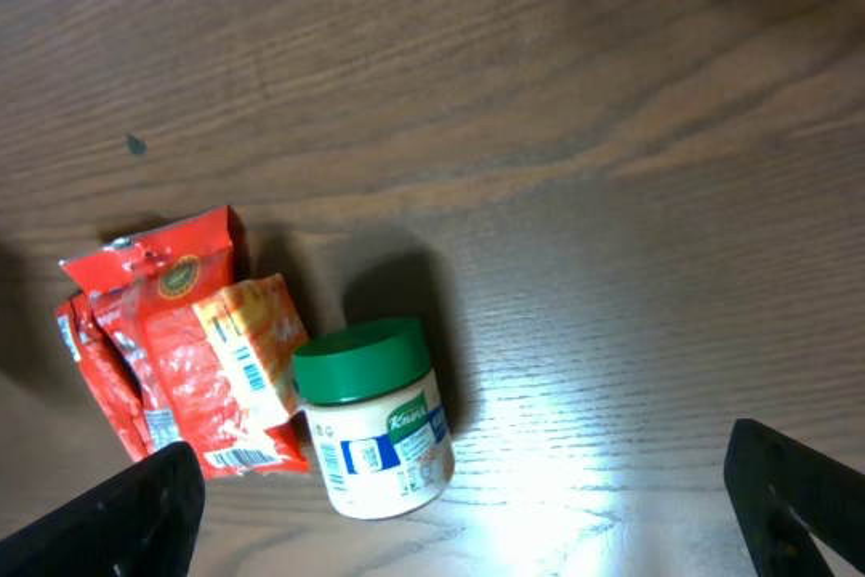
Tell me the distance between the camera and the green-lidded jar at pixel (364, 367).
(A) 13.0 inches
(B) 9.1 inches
(B)
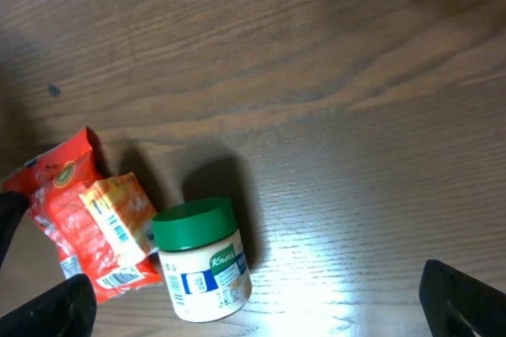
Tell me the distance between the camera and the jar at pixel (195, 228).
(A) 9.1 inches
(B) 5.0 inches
(A)
